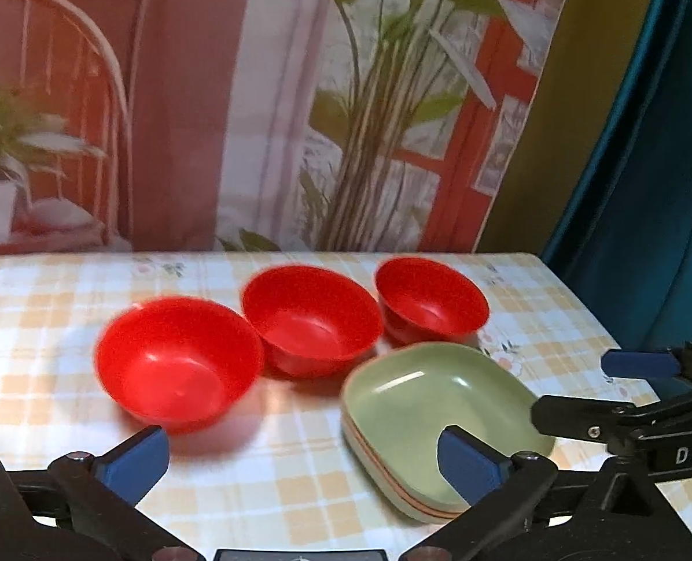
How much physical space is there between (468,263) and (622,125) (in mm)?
395

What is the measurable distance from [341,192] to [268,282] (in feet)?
0.688

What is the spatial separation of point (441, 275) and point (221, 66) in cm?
30.0

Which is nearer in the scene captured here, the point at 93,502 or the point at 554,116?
the point at 93,502

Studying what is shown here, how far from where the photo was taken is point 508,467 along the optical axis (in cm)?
9.1

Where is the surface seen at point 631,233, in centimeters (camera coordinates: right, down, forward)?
(41.6, -7.9, 52.4)

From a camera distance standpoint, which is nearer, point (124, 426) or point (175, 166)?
point (124, 426)

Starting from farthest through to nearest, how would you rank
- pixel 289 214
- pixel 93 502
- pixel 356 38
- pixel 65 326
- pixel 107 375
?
pixel 289 214
pixel 356 38
pixel 65 326
pixel 107 375
pixel 93 502

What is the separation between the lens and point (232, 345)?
289 millimetres

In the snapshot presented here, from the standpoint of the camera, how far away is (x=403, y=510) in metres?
0.231

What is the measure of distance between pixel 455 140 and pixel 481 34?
14.1cm

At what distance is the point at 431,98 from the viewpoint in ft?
1.510

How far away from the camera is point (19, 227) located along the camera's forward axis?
15.84 inches

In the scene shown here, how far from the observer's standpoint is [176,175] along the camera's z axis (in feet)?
1.459

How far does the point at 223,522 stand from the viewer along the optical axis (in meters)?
0.211

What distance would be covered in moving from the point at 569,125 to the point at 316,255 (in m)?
0.451

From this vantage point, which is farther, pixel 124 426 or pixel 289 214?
pixel 289 214

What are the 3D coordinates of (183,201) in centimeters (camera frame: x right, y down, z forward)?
(-18.5, -9.4, 46.8)

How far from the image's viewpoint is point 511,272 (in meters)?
0.559

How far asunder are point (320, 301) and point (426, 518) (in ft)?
0.650

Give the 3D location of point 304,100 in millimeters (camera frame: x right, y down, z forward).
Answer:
(-40, -193, 432)

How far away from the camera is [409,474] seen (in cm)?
26.2

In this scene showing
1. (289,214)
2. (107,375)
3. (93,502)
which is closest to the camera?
(93,502)
